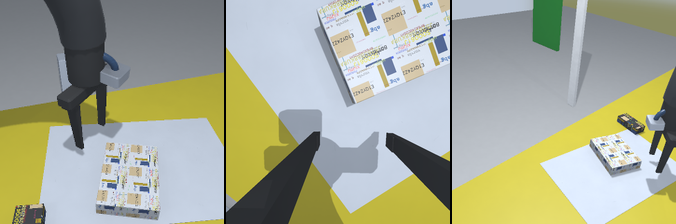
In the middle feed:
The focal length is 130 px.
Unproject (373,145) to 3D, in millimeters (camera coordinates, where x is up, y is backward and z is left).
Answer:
(-48, -185, -51)

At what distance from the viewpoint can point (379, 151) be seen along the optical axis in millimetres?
186

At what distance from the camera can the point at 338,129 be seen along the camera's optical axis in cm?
18.4

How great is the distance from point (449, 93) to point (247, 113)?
283 millimetres

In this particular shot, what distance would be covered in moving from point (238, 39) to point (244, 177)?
0.196 m

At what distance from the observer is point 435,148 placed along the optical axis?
18.5cm

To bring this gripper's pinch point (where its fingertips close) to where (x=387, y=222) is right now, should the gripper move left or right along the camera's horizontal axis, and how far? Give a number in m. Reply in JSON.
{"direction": "right", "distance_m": 0.058}

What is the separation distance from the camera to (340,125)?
0.601ft

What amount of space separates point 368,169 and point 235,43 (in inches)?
10.01

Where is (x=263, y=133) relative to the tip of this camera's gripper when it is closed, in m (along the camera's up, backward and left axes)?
(0.001, -0.032, 0.125)

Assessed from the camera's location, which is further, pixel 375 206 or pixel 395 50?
pixel 375 206

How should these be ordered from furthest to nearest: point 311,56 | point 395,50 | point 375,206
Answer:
point 375,206
point 311,56
point 395,50

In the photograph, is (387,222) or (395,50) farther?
(387,222)

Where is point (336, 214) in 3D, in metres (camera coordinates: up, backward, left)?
(-0.156, -0.197, 0.003)

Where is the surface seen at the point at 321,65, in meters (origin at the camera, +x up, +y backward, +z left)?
(0.063, -0.176, 0.023)

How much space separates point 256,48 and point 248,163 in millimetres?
164

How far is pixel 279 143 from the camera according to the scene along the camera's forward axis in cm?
18.7

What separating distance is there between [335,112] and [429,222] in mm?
221

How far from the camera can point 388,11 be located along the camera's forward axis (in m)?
0.138

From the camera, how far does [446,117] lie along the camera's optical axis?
18.1cm

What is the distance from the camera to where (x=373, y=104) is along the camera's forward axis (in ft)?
0.590

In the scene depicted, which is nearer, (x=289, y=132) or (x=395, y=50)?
(x=395, y=50)

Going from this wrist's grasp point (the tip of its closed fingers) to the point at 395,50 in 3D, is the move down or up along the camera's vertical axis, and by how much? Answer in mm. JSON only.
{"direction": "up", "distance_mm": 99}

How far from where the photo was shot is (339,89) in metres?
0.178

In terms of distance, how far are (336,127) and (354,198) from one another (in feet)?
0.364

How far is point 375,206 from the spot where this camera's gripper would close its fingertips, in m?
0.124

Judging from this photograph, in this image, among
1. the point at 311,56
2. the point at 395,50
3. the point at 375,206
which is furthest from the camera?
the point at 375,206
